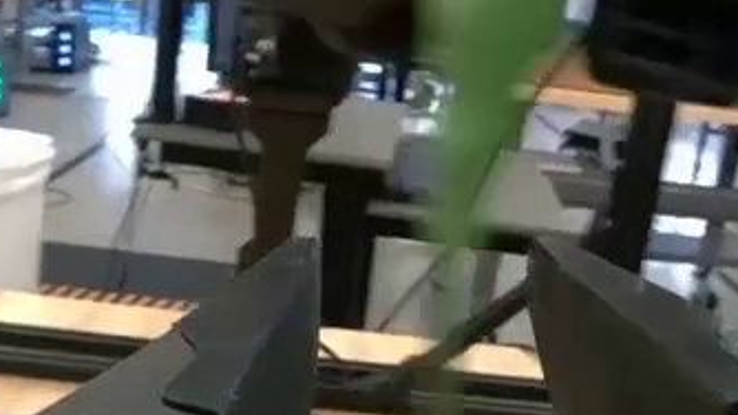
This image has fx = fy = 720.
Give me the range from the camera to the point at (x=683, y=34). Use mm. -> 178
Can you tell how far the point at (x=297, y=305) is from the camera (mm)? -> 83
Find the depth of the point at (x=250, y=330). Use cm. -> 7
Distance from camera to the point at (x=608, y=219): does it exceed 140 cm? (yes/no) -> no
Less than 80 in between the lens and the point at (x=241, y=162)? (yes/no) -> yes
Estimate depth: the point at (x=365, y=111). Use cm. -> 160
